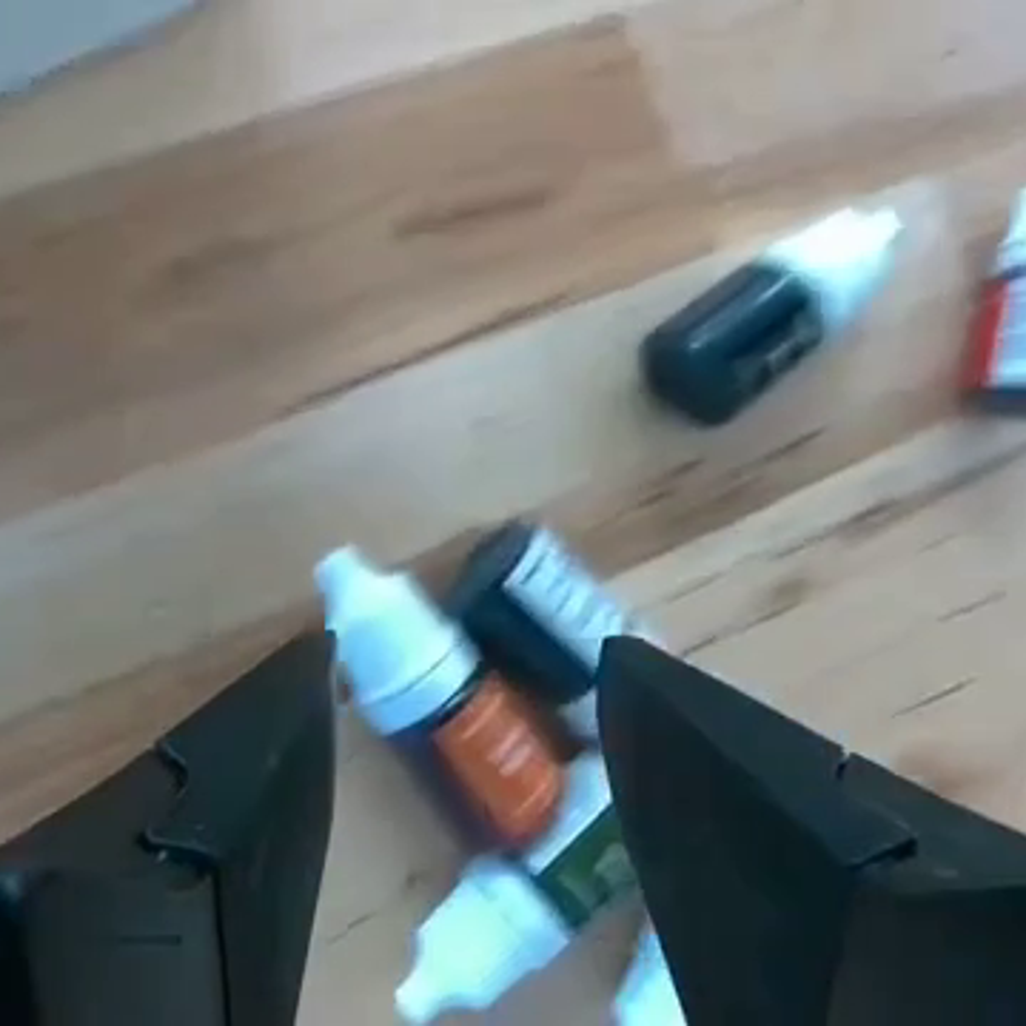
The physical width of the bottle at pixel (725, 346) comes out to 17 millimeters.
